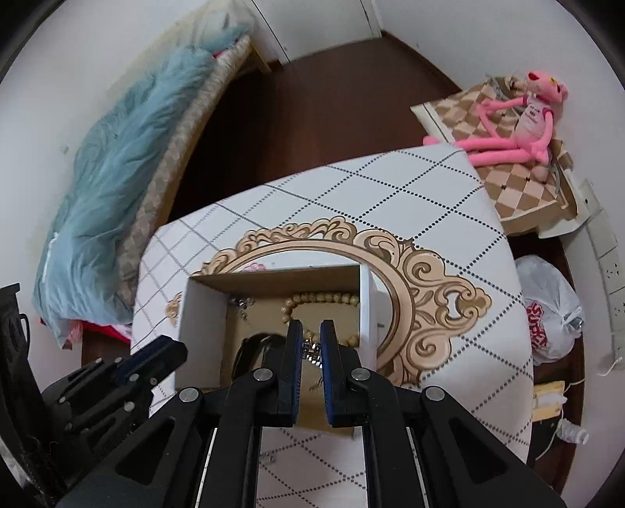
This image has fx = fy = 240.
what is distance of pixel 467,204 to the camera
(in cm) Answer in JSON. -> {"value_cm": 21.1}
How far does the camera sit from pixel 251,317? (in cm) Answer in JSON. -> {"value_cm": 25.6}
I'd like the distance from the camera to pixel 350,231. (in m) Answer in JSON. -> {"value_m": 0.251}
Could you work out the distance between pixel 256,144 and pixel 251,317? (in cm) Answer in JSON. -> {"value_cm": 113.7}
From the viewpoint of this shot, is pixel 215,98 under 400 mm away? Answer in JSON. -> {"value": false}
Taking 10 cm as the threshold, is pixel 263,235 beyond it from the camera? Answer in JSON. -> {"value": true}
